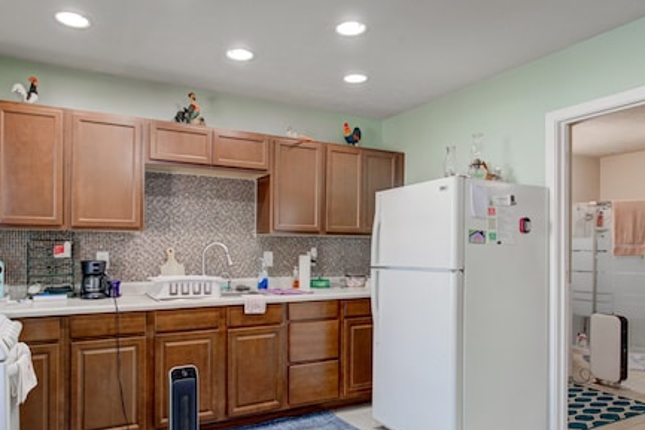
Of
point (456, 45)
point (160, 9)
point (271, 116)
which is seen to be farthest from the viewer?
point (271, 116)

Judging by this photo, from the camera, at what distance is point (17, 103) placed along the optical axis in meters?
2.88

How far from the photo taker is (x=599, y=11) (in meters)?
2.59

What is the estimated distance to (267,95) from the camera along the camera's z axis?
392cm

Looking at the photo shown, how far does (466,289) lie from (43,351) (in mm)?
2371

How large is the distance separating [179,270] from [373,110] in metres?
2.16

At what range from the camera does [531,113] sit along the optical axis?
3.23m

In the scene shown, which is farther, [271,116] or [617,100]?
[271,116]

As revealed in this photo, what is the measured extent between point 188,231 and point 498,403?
95.6 inches

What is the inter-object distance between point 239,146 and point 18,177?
1.42m

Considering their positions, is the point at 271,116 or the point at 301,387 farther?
the point at 271,116

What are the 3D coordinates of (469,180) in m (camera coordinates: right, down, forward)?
(0.82, -0.18, 2.77)

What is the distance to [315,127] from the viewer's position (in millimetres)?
4287

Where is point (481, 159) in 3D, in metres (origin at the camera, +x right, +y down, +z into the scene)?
(1.11, -0.38, 3.49)

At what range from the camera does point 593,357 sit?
438 cm

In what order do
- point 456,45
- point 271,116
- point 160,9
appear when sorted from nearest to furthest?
1. point 160,9
2. point 456,45
3. point 271,116

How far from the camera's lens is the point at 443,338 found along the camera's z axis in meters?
2.70

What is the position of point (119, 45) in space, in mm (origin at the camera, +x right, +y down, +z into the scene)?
(-1210, -1003, 2934)

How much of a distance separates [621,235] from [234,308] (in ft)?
15.9

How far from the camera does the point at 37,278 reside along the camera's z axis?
3109 millimetres

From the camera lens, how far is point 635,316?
571 centimetres

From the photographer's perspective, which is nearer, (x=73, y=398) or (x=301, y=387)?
(x=73, y=398)

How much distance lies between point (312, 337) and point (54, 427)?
1713 millimetres
